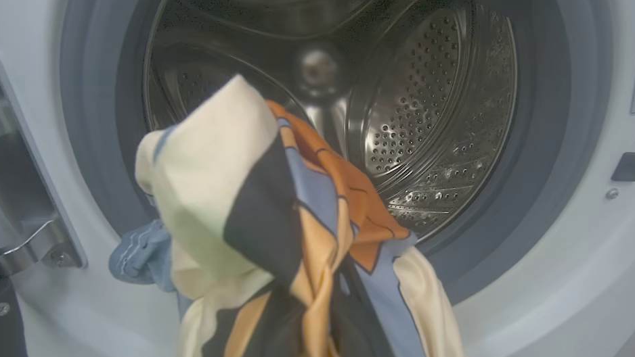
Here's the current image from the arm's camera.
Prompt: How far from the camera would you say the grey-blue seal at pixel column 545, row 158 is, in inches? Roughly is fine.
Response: Its depth is about 8 inches.

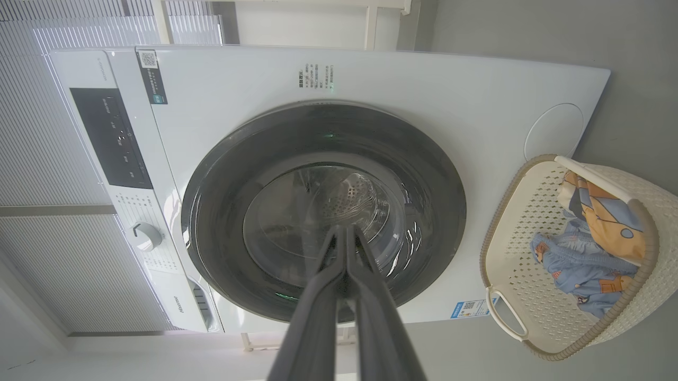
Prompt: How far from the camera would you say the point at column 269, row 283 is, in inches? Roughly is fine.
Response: Its depth is about 20 inches.

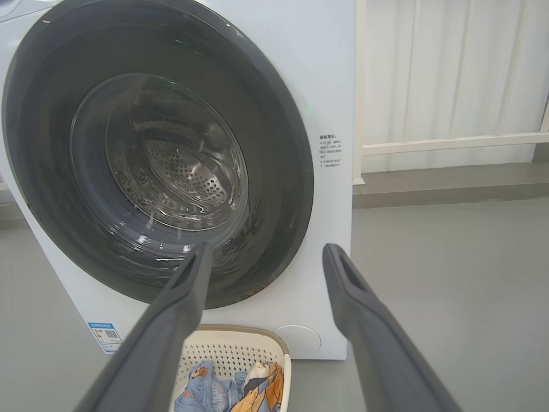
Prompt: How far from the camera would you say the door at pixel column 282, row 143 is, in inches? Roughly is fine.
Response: Its depth is about 14 inches.

